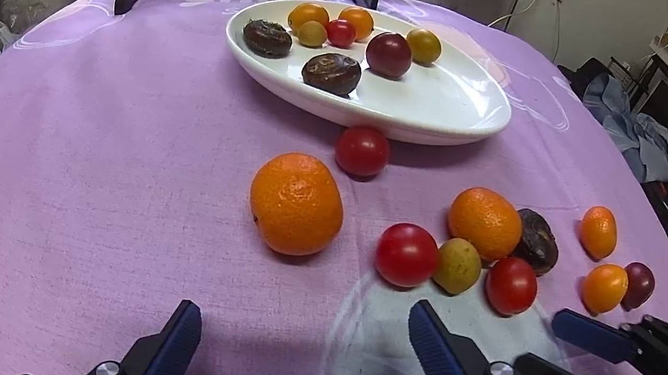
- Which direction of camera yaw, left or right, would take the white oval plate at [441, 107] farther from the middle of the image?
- left
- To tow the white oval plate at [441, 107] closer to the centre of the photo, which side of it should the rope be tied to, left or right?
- left
